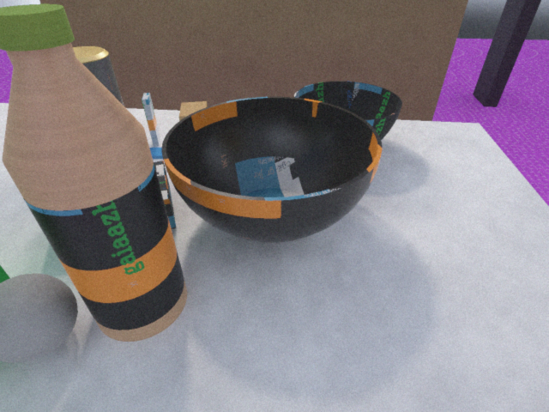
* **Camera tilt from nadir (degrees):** 52
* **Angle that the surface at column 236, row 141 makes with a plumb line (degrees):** 28
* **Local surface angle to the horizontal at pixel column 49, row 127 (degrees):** 62
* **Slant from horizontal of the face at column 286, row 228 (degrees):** 71
